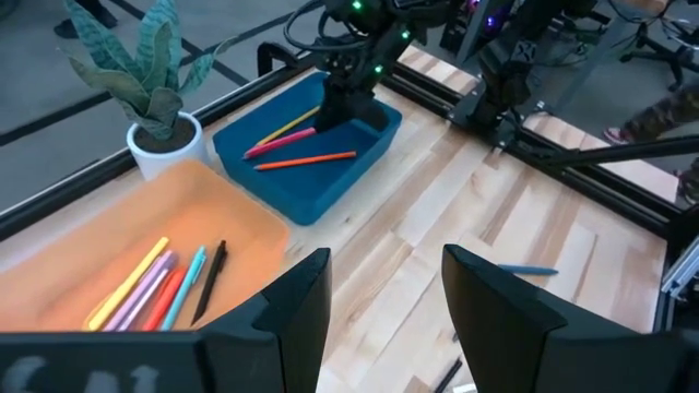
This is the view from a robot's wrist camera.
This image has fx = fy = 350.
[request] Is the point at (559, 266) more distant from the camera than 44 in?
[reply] no
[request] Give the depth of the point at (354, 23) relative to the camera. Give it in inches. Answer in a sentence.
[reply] The point at (354, 23) has a depth from the camera of 18.4 in.
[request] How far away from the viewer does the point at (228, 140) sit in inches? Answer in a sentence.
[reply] The range from the camera to the point at (228, 140) is 20.8 in.
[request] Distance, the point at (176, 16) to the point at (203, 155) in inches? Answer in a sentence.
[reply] Measured in 3D, the distance from the point at (176, 16) to the point at (203, 155) is 7.0 in.
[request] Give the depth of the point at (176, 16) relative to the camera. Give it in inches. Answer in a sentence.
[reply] From where the picture was taken, the point at (176, 16) is about 16.7 in away.
